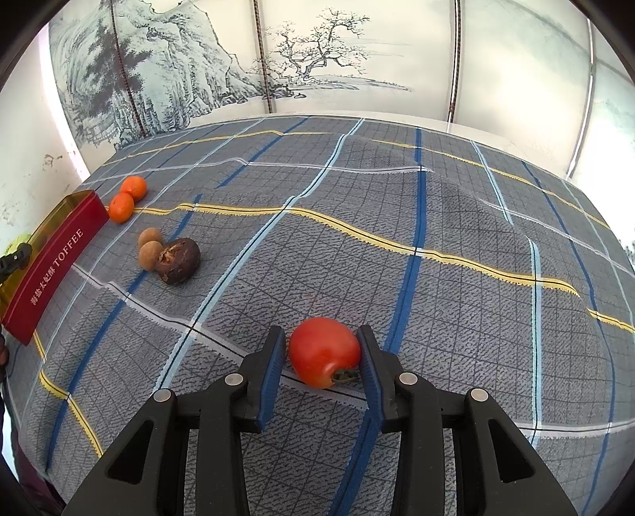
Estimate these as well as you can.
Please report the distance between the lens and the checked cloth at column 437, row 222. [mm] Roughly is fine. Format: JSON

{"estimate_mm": 181}

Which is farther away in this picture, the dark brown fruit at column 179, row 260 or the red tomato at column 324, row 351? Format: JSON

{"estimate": "dark brown fruit"}

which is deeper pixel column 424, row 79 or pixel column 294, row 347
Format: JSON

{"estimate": "pixel column 424, row 79"}

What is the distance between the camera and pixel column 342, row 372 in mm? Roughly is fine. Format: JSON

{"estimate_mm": 97}

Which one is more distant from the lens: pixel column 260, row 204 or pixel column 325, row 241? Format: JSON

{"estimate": "pixel column 260, row 204"}

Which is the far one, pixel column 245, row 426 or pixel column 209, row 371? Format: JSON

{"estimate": "pixel column 209, row 371"}

